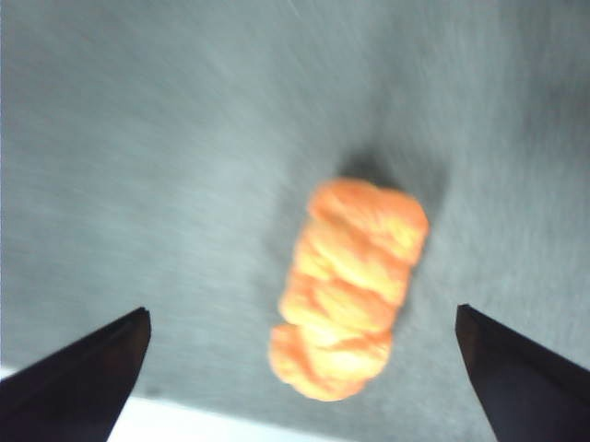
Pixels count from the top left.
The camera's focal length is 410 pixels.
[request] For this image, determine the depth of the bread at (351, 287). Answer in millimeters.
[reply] About 189 mm from the camera.
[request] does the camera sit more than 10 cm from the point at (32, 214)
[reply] yes
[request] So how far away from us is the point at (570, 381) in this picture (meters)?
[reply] It's about 0.079 m away.
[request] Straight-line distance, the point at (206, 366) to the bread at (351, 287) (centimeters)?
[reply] Just about 12.0 cm.
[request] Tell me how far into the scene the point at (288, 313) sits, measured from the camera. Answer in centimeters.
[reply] Roughly 20.5 cm from the viewpoint.
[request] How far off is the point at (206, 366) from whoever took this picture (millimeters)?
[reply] Its depth is about 256 mm.
